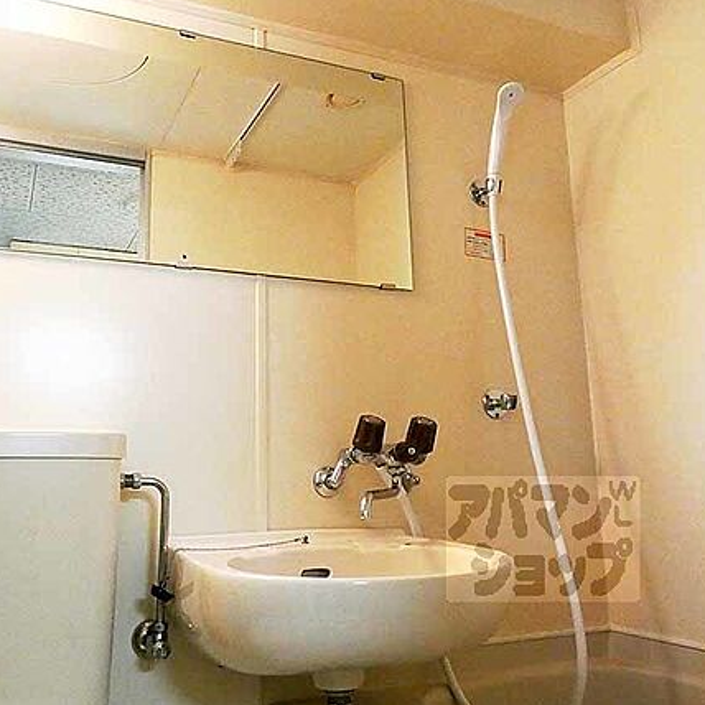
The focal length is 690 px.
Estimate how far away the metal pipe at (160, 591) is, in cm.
108.7
